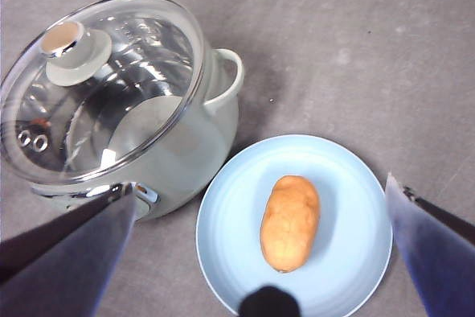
**Estimate the distance between the camera and the potato. In m, please.**
0.339m.

**Shift needed to aim at the light-blue plate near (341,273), excluding any forward motion? In m, please.**
Right: 0.076m and down: 0.191m.

**How far does the potato sit to either side of the jaws? In m, please.**
Right: 0.027m.

